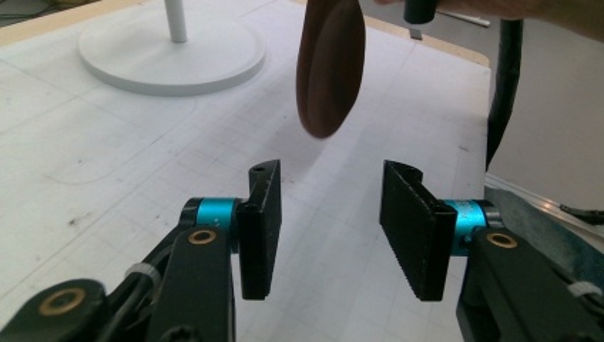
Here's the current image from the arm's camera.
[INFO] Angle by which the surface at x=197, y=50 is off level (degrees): 1
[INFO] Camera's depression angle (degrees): 46
